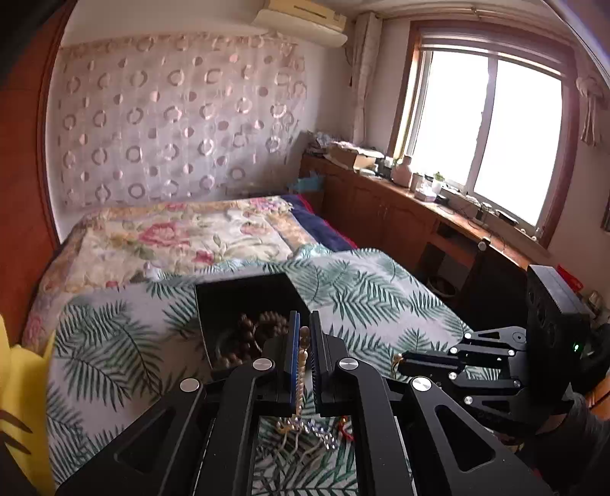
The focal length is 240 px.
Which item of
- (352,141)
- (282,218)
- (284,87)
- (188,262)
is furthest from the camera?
(352,141)

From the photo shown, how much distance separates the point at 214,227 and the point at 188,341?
0.931 m

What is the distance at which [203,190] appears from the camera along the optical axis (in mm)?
1898

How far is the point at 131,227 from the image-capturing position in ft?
3.122

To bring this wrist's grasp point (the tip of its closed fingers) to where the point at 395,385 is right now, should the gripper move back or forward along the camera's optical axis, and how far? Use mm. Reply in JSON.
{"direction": "back", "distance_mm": 55}

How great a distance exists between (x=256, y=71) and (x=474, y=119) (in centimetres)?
182.3

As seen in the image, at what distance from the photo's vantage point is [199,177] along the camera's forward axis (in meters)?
1.820

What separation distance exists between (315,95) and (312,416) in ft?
8.039

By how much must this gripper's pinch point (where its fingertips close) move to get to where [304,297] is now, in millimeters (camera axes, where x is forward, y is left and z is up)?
(245, 1, -25)

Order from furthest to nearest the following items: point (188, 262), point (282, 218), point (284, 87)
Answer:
1. point (284, 87)
2. point (282, 218)
3. point (188, 262)

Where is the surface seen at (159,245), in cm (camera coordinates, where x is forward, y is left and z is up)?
(88.0, 63.1, 6.0)

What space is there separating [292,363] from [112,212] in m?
1.437

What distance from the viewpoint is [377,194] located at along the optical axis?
1.553 m

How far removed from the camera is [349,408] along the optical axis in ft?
0.219

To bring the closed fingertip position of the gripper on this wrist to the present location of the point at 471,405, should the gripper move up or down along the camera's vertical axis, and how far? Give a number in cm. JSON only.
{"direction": "down", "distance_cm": 6.8}

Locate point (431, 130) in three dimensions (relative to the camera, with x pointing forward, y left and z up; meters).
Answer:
(1.567, -1.080, 1.101)

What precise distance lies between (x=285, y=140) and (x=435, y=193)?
141.6cm

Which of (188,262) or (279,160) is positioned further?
(279,160)

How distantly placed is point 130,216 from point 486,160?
2.349m

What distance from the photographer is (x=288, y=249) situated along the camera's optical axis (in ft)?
3.392

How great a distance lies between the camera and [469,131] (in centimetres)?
127.3

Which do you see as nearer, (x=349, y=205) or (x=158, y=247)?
(x=158, y=247)

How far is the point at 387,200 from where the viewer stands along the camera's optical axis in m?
1.492

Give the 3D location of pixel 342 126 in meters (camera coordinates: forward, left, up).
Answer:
(2.101, -0.382, 1.365)

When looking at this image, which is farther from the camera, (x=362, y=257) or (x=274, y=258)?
(x=274, y=258)

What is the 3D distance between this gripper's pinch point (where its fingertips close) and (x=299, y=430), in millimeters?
157

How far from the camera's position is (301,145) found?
2148mm
